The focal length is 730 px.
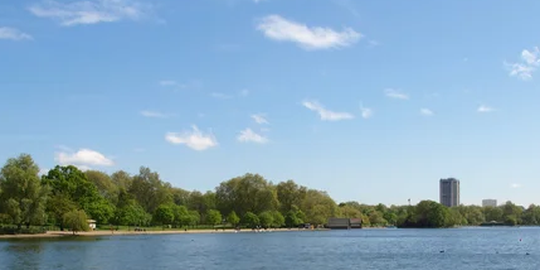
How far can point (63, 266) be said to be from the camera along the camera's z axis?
6931 centimetres

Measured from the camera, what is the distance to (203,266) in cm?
7206

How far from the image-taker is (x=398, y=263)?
259 feet

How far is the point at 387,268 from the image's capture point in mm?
70926
